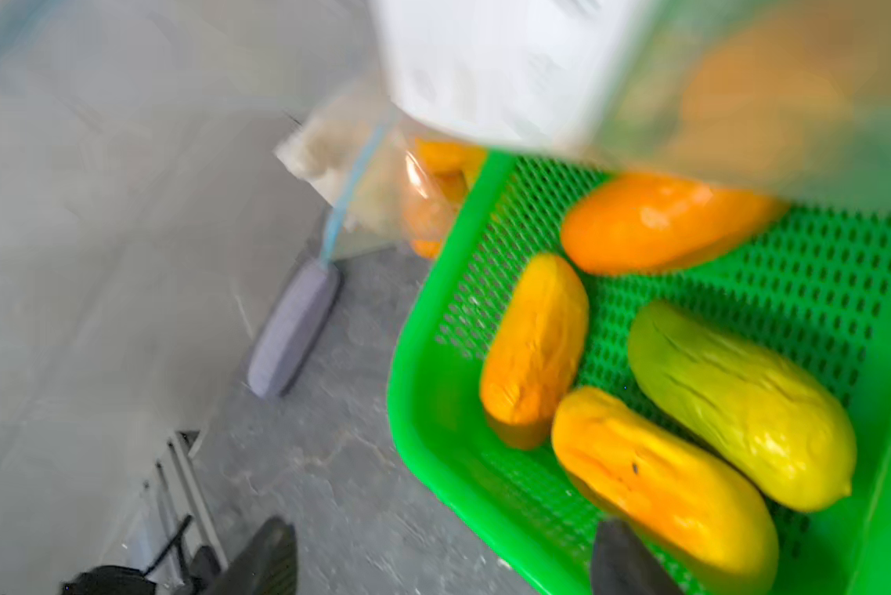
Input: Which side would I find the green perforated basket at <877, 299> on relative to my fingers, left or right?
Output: right
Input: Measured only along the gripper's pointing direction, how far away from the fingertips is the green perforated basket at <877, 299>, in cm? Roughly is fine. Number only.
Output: 16
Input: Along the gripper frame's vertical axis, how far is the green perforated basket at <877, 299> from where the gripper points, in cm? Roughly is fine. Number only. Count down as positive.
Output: 5
